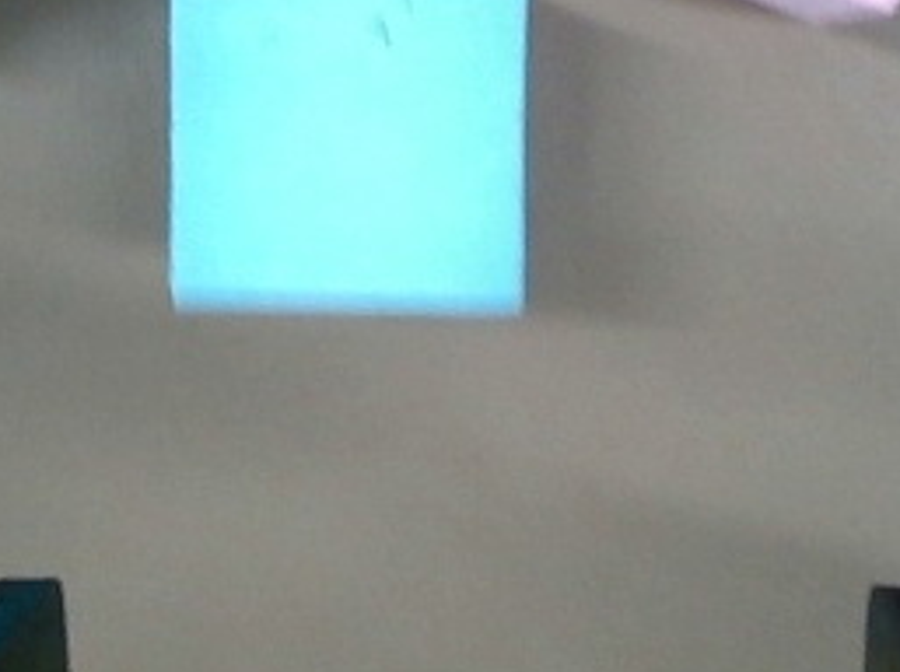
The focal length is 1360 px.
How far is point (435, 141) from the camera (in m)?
0.23
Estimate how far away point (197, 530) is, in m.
0.30
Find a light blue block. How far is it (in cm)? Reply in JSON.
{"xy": [348, 96], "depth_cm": 23.3}
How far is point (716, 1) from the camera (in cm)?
29.4
